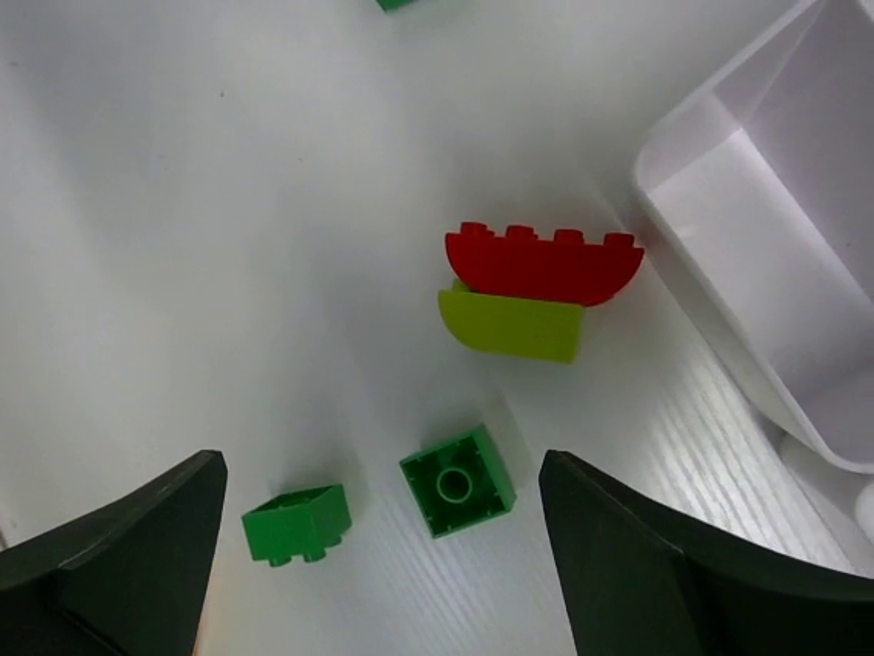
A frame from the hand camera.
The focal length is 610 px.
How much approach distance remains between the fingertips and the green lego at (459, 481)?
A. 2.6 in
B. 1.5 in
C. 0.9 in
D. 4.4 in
B
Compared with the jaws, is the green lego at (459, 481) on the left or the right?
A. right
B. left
A
